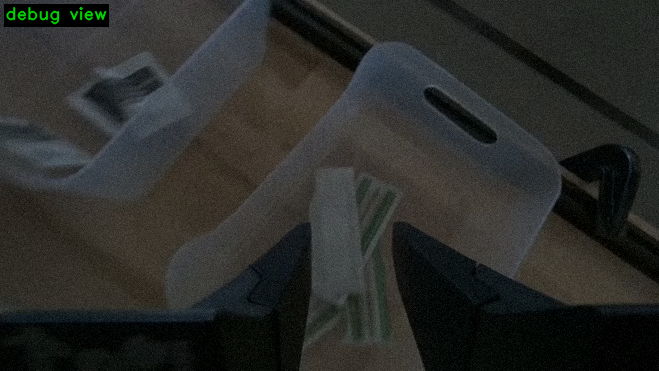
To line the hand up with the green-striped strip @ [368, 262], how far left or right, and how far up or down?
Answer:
0.018 m to the right, 0.079 m down
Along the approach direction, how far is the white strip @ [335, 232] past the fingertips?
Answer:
0.112 m
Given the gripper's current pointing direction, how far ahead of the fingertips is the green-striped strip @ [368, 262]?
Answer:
0.105 m
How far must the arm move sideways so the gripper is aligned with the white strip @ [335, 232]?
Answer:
0.005 m to the left
